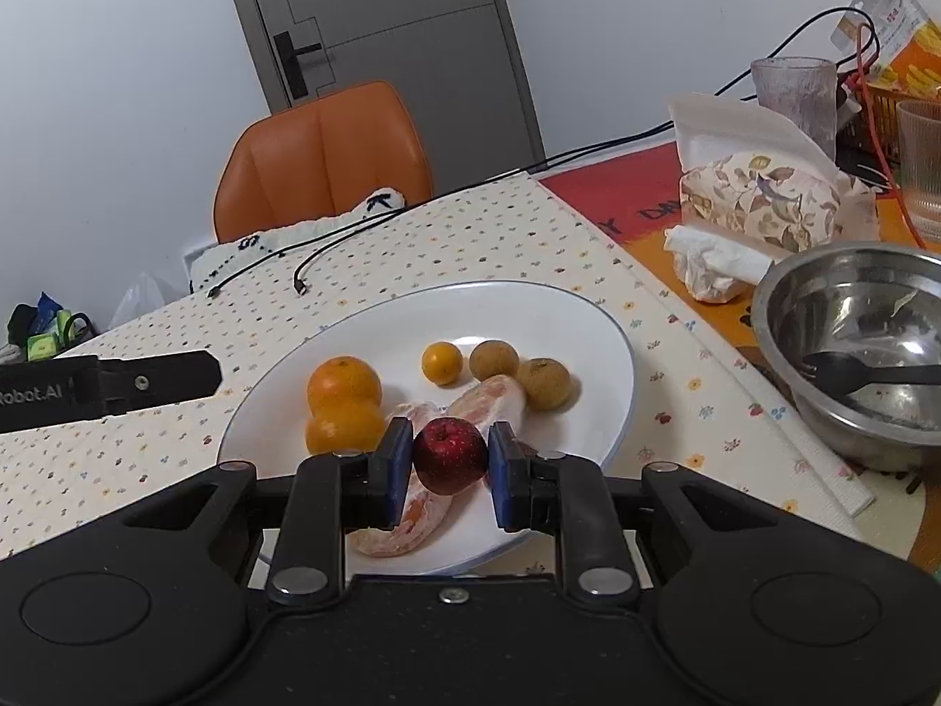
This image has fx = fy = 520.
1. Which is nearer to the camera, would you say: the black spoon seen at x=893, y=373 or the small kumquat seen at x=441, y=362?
Closer: the black spoon
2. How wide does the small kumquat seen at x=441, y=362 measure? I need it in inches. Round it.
roughly 1 in
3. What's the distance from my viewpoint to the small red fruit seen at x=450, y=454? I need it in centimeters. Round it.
12 cm from the camera.
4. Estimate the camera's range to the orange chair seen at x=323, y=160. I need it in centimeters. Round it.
Maybe 99 cm.
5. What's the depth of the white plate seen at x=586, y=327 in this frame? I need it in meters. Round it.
It's 0.26 m away.
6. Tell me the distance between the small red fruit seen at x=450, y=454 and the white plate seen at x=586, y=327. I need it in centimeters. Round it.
Best guess: 15 cm.
